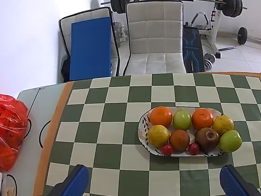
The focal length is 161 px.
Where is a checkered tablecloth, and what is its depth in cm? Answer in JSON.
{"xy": [110, 140], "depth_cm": 45.6}
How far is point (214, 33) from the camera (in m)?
1.79
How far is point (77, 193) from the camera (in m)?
0.08
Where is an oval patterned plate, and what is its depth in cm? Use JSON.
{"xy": [145, 121], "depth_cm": 46.3}
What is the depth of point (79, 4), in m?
1.10
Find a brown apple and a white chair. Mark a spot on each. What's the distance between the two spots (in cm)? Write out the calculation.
Brown apple: at (207, 139), depth: about 38.0 cm
White chair: at (155, 40), depth: about 107.8 cm
Gap across the image: about 63.4 cm
Depth gap = 107.8 - 38.0 = 69.8 cm
Straight-line distance = sqrt(gap across the image^2 + depth gap^2) = sqrt(63.4^2 + 69.8^2) = 94.3 cm
